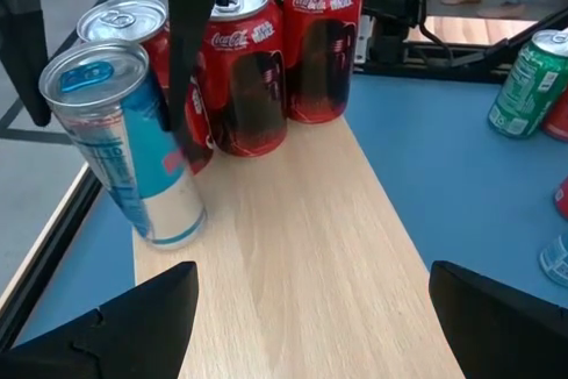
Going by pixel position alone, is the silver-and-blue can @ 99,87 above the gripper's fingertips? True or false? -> True.
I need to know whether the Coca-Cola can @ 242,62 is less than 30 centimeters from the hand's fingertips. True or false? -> True.
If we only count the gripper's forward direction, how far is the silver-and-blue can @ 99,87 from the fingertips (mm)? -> Roughly 88 millimeters.
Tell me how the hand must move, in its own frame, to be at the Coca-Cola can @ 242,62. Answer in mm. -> Left 36 millimeters, then up 64 millimeters, then forward 167 millimeters.
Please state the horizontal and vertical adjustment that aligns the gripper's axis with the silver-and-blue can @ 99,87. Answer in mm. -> Left 95 millimeters, then up 51 millimeters.
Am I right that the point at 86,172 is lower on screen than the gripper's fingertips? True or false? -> False.
